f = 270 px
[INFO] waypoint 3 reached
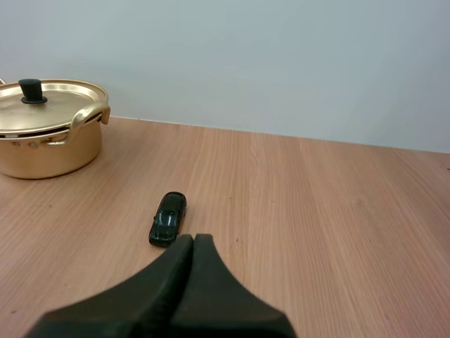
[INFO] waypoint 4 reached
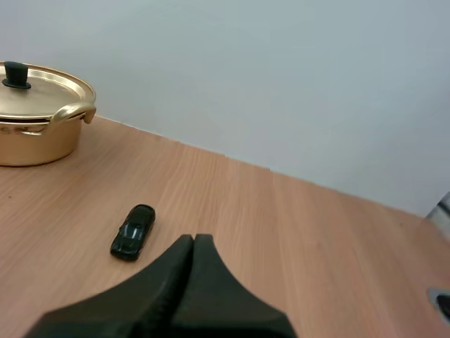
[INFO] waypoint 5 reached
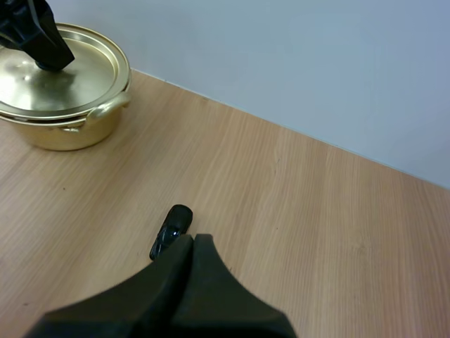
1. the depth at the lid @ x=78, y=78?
Maybe 0.310 m.
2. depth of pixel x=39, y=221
I'd say 0.285 m.
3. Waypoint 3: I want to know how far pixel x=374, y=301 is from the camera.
0.238 m or so.
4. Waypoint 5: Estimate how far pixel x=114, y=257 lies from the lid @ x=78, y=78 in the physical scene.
Approximately 0.205 m.
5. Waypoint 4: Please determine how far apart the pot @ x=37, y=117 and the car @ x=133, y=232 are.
Best guess: 0.163 m.
